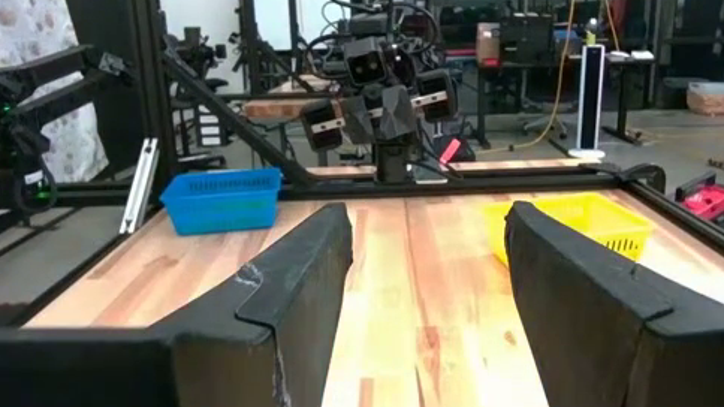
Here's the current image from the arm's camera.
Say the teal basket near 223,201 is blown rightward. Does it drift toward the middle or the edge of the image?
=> The middle.
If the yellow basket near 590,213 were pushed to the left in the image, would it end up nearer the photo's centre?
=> Yes.
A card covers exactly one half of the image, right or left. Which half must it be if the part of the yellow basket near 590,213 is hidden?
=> Right.
